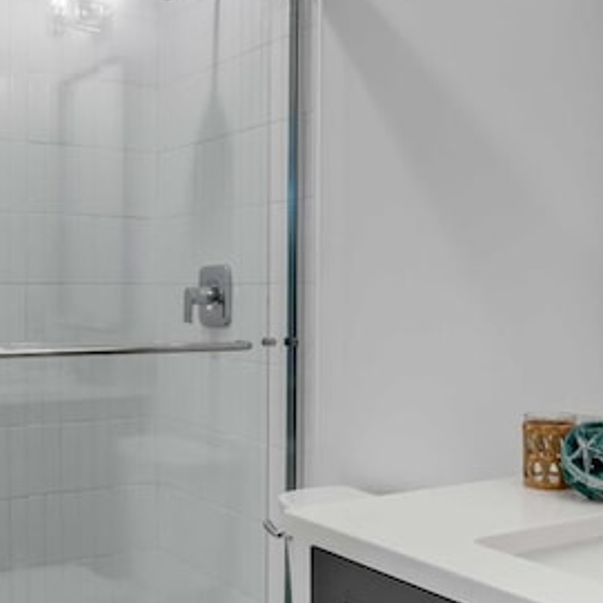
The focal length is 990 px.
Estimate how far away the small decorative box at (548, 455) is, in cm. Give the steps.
Endpoints: (547, 416), (547, 492)
Actual size: about 10.7 cm
Size in the image = 492 - 416 = 76 px
Distance = focal length * actual size / size in the image = 990 * 10.7 / 76 = 139.4 cm
